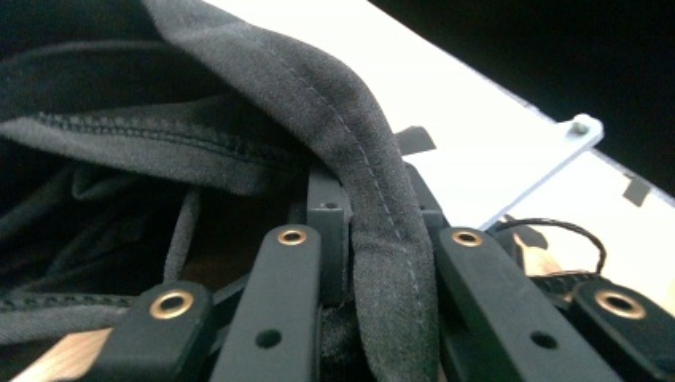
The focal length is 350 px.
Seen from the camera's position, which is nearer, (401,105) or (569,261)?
(569,261)

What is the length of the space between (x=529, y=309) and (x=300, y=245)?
4.4cm

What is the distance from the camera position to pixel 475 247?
0.07 m

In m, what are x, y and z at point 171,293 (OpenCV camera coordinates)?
(-0.030, 0.019, 0.062)

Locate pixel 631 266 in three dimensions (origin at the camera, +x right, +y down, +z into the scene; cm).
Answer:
(25.7, 6.6, 30.1)

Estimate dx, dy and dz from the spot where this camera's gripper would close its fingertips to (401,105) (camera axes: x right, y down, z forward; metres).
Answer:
(0.065, -0.089, 0.270)

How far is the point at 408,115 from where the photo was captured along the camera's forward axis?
0.37 meters

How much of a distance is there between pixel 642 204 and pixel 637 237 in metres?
0.05

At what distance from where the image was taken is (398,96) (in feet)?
1.26

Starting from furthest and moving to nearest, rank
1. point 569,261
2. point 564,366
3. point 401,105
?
point 401,105 > point 569,261 > point 564,366

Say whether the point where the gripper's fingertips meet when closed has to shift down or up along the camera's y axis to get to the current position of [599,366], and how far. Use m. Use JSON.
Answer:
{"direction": "down", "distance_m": 0.028}

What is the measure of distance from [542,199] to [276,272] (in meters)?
0.33

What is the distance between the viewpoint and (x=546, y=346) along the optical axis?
51 mm

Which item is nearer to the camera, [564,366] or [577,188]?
[564,366]

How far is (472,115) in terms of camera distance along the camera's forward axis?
0.39m

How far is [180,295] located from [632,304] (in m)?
0.08

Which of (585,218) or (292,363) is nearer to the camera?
(292,363)

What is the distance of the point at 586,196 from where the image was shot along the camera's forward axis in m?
0.34

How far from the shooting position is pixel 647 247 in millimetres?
318

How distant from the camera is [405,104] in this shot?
1.245 ft

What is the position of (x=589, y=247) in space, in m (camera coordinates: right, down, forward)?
(0.219, 0.049, 0.298)

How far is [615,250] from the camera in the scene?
0.31m

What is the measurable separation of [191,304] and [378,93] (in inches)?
13.90

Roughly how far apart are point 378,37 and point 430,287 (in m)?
0.43

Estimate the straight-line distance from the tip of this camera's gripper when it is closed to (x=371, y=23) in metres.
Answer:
0.42

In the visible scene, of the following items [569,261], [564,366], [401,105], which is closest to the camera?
[564,366]

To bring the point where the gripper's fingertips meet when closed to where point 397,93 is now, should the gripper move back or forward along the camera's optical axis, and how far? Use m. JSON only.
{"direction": "forward", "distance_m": 0.281}
